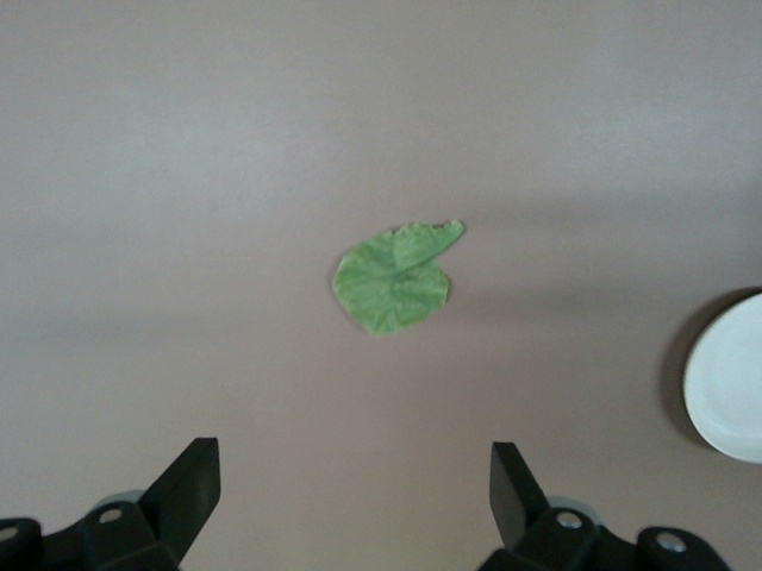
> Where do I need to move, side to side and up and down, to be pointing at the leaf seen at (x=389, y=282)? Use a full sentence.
Aiming the tool tip at the leaf seen at (x=389, y=282) without moving forward requires 0.6 inches to the right and 1.7 inches up.
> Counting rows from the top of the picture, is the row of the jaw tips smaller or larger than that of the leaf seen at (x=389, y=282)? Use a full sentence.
The row number is larger for the jaw tips.
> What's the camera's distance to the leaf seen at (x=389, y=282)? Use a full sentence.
The leaf seen at (x=389, y=282) sits 19.1 inches from the camera.
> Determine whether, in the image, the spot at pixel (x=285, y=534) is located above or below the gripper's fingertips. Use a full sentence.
In the image, the spot at pixel (x=285, y=534) is below the gripper's fingertips.
